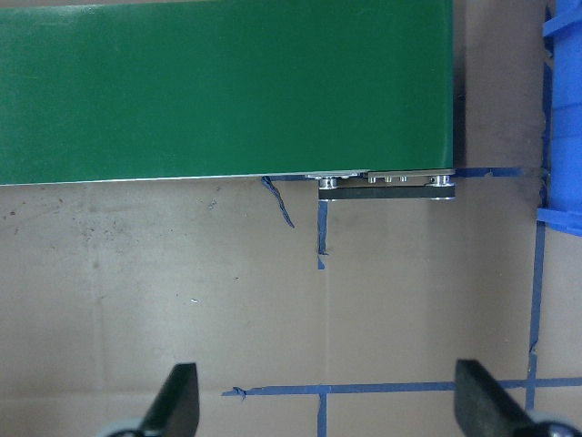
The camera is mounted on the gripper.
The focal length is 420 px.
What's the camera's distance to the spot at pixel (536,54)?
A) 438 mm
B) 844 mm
A
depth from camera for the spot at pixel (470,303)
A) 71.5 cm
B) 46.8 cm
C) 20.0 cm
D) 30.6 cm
B
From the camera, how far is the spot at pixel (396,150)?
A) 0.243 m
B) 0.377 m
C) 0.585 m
B
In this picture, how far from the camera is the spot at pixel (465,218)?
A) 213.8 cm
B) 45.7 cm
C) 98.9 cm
B
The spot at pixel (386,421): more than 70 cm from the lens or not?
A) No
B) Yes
A
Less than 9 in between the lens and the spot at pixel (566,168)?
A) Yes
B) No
B
